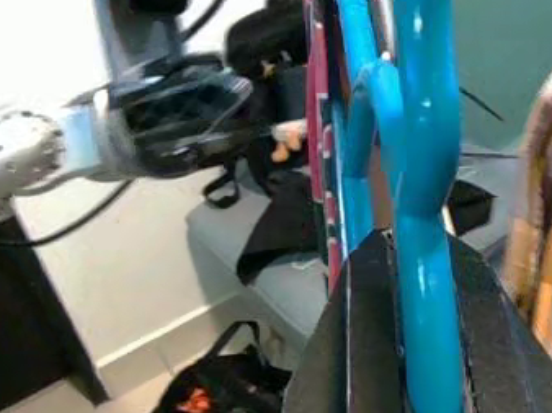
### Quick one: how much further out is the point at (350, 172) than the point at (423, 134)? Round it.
Looks like 0.06 metres.

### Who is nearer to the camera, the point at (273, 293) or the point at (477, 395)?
I'd say the point at (477, 395).

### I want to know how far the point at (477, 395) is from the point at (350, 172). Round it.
Estimated: 0.06 metres.

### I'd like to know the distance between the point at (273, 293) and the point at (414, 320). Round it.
My estimate is 1.08 metres.

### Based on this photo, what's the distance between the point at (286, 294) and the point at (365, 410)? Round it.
Around 1.07 metres.

